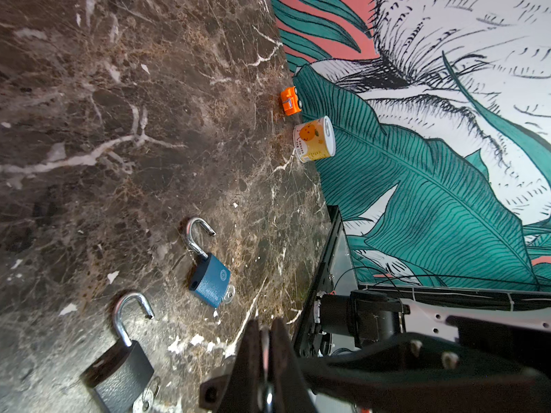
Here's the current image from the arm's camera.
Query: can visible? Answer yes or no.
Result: Yes
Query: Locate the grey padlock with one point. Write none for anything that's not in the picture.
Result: (123, 372)
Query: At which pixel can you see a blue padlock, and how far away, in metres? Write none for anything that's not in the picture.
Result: (209, 282), 0.219 meters
